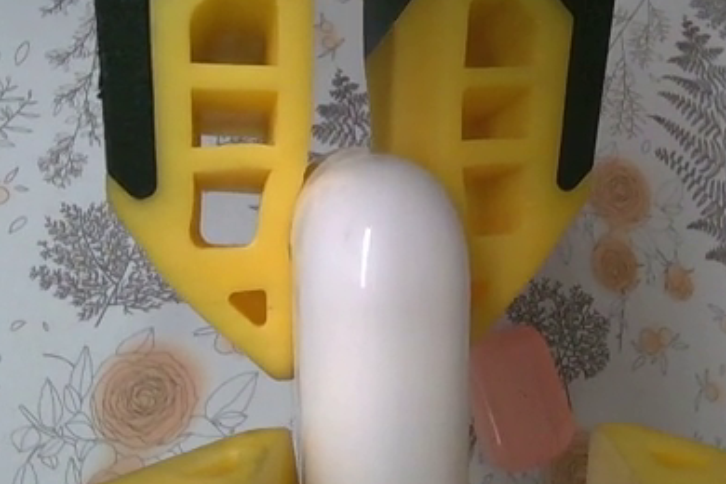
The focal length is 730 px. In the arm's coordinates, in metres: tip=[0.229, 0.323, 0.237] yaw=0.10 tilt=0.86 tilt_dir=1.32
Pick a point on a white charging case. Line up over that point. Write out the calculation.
White charging case: at (380, 389)
Going straight down, the gripper lands at: (444, 460)
Error right in the picture ≈ -0.011 m
Error up in the picture ≈ 0.008 m
Picture right, in the arm's axes = (cos(yaw), sin(yaw)) = (cos(0.10), sin(0.10)) = (0.995, 0.100)
Picture up, in the arm's axes = (-sin(yaw), cos(yaw)) = (-0.100, 0.995)
Move = error right · picture right + error up · picture up = -0.011 · (0.995, 0.100) + 0.008 · (-0.100, 0.995) = (-0.012, 0.007) m
Target = tip + move = (0.229, 0.323) + (-0.012, 0.007) = (0.217, 0.330) m
Length of the move = √((-0.012)² + 0.007²) = 0.014 m
Lined up to begin with (within 0.02 m)? 0.014 < 0.02, so yes
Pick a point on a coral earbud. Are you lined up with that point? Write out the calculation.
Coral earbud: at (512, 408)
Going straight down, the gripper lands at: (444, 460)
Error right in the picture ≈ 0.113 m
Error up in the picture ≈ 0.019 m
Picture right, in the arm's axes = (cos(yaw), sin(yaw)) = (cos(0.10), sin(0.10)) = (0.995, 0.100)
Picture up, in the arm's axes = (-sin(yaw), cos(yaw)) = (-0.100, 0.995)
Move = error right · picture right + error up · picture up = 0.113 · (0.995, 0.100) + 0.019 · (-0.100, 0.995) = (0.111, 0.030) m
Target = tip + move = (0.229, 0.323) + (0.111, 0.030) = (0.340, 0.353) m
Length of the move = √(0.111² + 0.030²) = 0.115 m
Lined up (within 0.02 m)? 0.115 ≥ 0.02, so no
